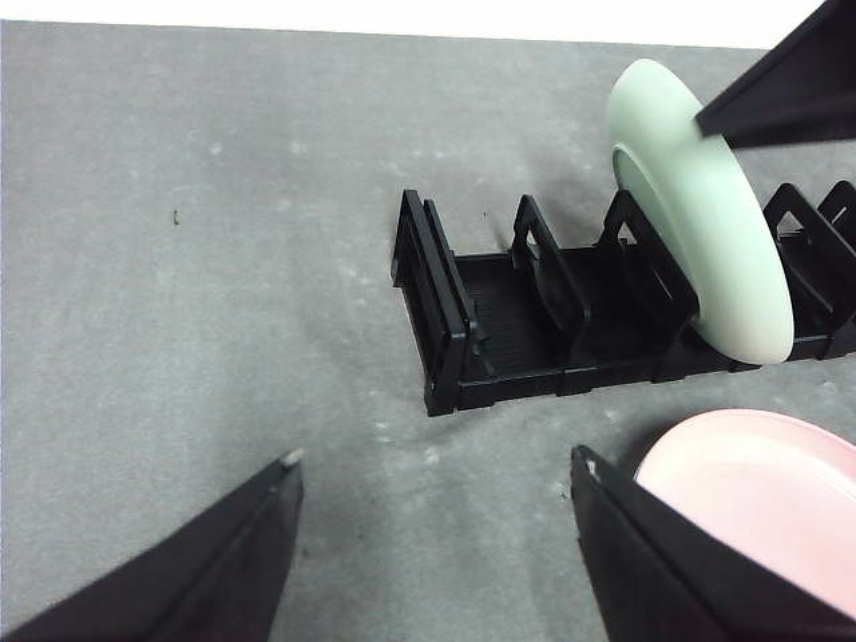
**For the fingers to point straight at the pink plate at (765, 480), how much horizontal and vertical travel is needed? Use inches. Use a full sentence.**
Depth aside, aligning with the pink plate at (765, 480) needs a move of 7.8 inches right and 5.9 inches down.

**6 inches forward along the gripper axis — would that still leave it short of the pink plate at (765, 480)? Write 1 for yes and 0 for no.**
1

